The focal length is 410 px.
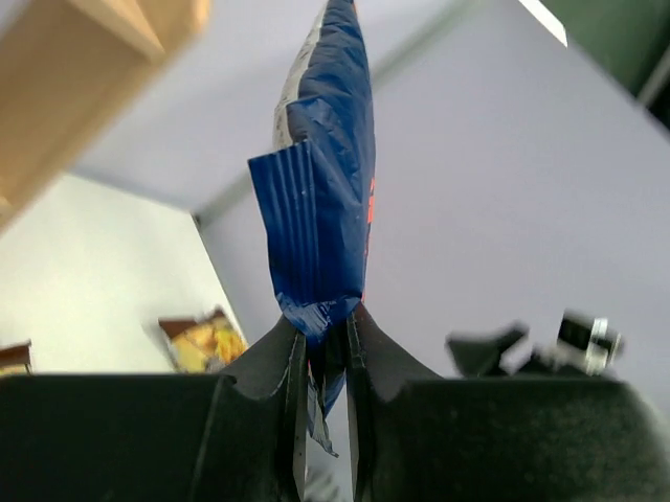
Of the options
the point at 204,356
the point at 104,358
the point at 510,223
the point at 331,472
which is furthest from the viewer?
the point at 331,472

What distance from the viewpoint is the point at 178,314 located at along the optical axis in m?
0.815

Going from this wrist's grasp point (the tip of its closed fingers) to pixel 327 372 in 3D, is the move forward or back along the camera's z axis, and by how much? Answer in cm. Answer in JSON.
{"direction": "back", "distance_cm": 2.9}

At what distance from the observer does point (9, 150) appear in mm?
387

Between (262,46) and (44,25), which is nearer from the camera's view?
(44,25)

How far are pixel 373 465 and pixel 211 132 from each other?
93.3 centimetres

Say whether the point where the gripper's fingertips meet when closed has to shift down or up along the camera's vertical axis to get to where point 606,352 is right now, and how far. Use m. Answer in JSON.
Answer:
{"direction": "down", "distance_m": 0.090}

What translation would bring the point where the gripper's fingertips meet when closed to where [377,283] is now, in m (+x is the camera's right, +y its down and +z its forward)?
(0.095, 0.047, 0.782)

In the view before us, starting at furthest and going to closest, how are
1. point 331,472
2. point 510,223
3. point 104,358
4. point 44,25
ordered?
point 331,472
point 510,223
point 104,358
point 44,25

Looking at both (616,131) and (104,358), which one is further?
(616,131)

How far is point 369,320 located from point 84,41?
1.314 ft

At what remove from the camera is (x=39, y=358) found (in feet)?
1.759

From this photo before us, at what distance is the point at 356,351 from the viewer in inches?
3.75

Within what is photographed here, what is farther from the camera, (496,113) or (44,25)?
(496,113)

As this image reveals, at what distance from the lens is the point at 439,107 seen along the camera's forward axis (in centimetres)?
92.6

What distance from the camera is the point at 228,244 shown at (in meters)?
1.118

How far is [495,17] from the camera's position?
89.7 centimetres

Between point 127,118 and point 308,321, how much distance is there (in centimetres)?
80.4

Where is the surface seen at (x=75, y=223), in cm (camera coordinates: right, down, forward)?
(-47.1, -5.7, 73.0)

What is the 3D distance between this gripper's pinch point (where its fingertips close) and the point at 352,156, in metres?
0.058

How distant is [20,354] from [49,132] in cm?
27.3

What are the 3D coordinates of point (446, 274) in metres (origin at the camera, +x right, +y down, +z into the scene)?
(0.235, 0.042, 0.874)

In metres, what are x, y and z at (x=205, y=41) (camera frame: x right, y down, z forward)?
(-0.229, -0.374, 0.707)

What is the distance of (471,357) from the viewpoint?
46.8cm

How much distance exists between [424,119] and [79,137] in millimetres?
752

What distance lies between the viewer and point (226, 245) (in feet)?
3.676

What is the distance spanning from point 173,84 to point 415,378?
0.816 metres
